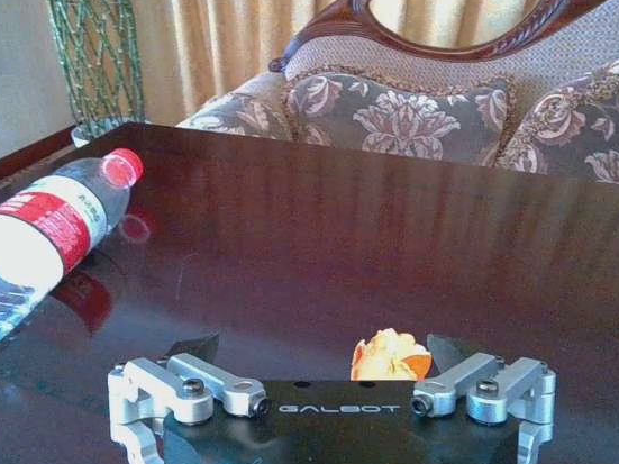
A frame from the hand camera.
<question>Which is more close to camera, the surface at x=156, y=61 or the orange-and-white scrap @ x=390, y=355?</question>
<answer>The orange-and-white scrap @ x=390, y=355.</answer>
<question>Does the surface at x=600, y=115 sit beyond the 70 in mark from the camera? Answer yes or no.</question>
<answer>No</answer>
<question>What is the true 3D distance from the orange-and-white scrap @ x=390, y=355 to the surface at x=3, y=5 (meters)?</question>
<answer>My estimate is 2.732 m.</answer>
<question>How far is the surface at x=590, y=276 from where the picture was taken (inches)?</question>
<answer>The depth is 12.6 in.</answer>
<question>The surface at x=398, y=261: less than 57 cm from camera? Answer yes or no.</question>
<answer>Yes</answer>
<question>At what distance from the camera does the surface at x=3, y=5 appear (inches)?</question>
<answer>It's 84.6 in away.</answer>
